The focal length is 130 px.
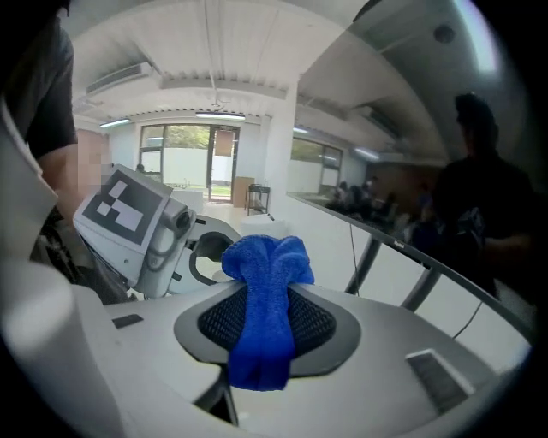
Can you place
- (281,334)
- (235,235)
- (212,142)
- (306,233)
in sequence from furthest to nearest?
(212,142) → (306,233) → (235,235) → (281,334)

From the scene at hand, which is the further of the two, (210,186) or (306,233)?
(210,186)

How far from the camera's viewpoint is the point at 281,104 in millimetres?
2285

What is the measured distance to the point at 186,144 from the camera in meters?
3.075

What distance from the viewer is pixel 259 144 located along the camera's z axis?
3304 mm

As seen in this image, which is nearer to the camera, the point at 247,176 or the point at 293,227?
the point at 293,227

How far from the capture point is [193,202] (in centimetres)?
304.0

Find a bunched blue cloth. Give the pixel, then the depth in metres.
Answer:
[265,299], 0.085 metres

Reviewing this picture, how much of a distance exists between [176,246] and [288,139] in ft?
7.772

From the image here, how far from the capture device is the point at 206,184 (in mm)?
3651

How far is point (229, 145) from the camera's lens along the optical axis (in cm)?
342.6

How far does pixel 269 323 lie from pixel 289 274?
4.1 centimetres

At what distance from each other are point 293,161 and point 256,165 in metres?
3.335

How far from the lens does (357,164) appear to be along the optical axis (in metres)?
0.294

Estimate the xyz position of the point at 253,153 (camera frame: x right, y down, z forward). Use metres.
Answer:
(-0.530, -1.885, 3.572)

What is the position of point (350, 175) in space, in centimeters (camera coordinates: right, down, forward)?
(22.1, -11.7, 32.2)

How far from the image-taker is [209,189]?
3.721 m

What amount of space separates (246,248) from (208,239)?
0.263 feet
